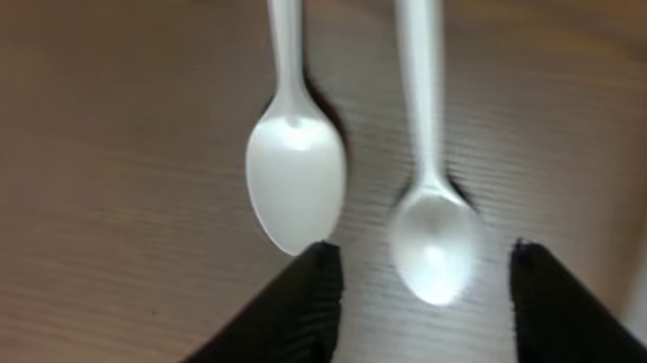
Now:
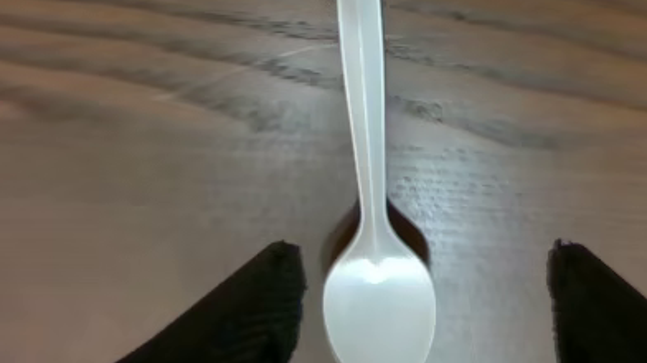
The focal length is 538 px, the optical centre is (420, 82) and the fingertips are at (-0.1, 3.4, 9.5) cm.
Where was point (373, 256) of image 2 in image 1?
[288, 115]
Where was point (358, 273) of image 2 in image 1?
[278, 132]
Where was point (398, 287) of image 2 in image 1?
[311, 150]
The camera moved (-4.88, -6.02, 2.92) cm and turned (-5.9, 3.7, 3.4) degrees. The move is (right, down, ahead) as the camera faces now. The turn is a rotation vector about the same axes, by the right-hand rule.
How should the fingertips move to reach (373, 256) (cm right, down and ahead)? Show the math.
In image 1: (288, 115)
Lens distortion: small
Without the rotation = (288, 115) rotated by (5.9, -3.7, -3.4) degrees = (251, 69)
Disparity in y = 69 - 256 = -187 px
Pixels from centre = 69 - 82 = -13 px
Depth = (focal length × move down - pixels from centre × move ahead) / disparity = (538 × (-6.02) - (-13) × 2.92) / (-187) = (-3238.76 - (-37.96)) / (-187) = -3200.8 / (-187) = 17.1 cm
Right of the camera = (x - centre x) × depth / focal length = (373 - 420) × 17.1 / 538 = -1.5 cm
Down from the camera = (y - centre y) × depth / focal length = (256 - 82) × 17.1 / 538 = 5.5 cm
Offset = (right, down, depth) - fingertips = (-1.5, 5.5, 17.1) - (-0.1, 3.4, 9.5) = (-1.4, 2.1, 7.6) cm
Would the fingertips close on that exact spot? no
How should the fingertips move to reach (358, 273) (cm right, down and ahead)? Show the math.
In image 1: (278, 132)
Lens distortion: small
Without the rotation = (278, 132) rotated by (5.9, -3.7, -3.4) degrees = (243, 86)
Disparity in y = 86 - 273 = -187 px
Pixels from centre = 86 - 82 = 4 px
Depth = (focal length × move down - pixels from centre × move ahead) / disparity = (538 × (-6.02) - 4 × 2.92) / (-187) = (-3238.76 - 11.68) / (-187) = -3250.44 / (-187) = 17.4 cm
Right of the camera = (x - centre x) × depth / focal length = (358 - 420) × 17.4 / 538 = -2.0 cm
Down from the camera = (y - centre y) × depth / focal length = (273 - 82) × 17.4 / 538 = 6.2 cm
Offset = (right, down, depth) - fingertips = (-2.0, 6.2, 17.4) - (-0.1, 3.4, 9.5) = (-1.9, 2.8, 7.9) cm
Would the fingertips close on that exact spot? no
